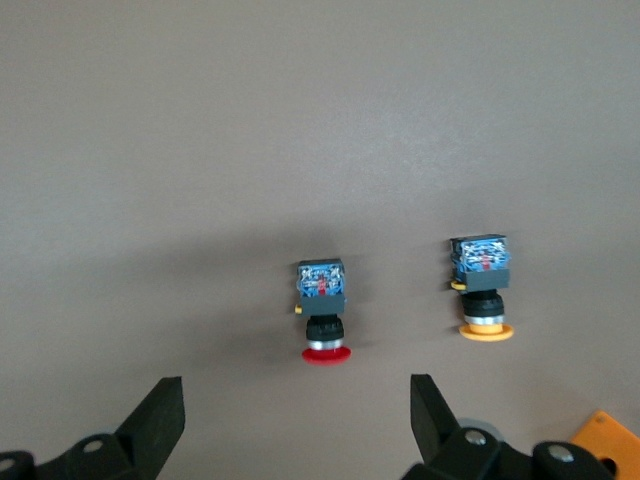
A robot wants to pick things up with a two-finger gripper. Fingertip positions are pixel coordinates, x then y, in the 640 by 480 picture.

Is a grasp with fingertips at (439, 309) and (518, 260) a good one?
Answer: Yes

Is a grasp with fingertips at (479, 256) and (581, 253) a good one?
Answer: No

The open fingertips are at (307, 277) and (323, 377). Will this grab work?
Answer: No

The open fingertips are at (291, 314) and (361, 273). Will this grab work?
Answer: Yes

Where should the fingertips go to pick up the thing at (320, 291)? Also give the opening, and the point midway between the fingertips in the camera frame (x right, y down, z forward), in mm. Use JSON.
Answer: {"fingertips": [[287, 300], [357, 298]], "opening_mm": 55, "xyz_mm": [0, 46, 309]}

